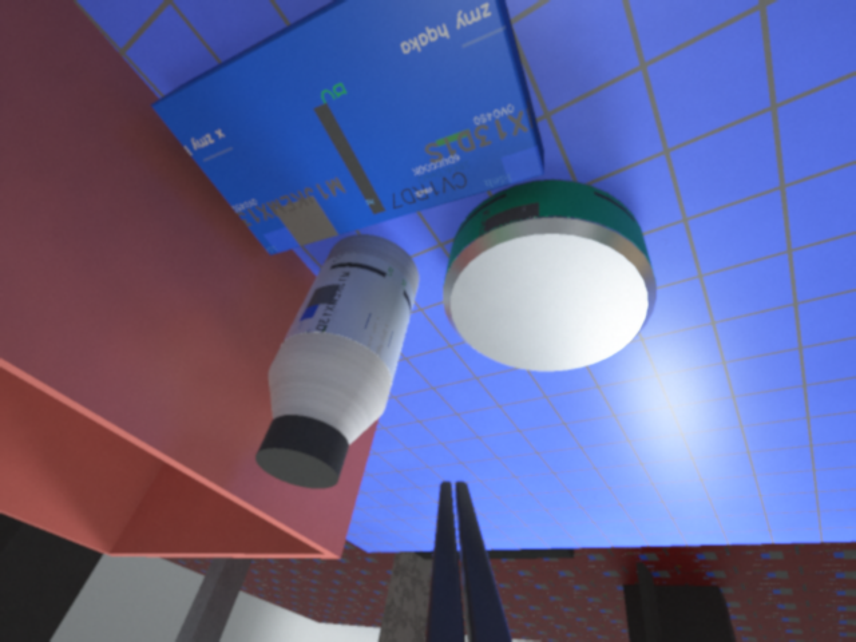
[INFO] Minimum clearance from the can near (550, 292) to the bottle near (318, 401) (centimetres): 1.8 centimeters
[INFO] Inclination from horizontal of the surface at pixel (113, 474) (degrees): 90°
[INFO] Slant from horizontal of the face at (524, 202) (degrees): 90°
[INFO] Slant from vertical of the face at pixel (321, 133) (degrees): 90°
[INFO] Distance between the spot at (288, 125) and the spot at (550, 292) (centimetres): 11.4 centimeters
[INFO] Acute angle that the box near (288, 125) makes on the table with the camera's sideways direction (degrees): 24°
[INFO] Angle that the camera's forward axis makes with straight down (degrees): 47°
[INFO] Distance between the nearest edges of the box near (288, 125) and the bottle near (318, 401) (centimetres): 1.2 centimeters
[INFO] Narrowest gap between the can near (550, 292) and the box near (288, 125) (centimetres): 0.9 centimeters
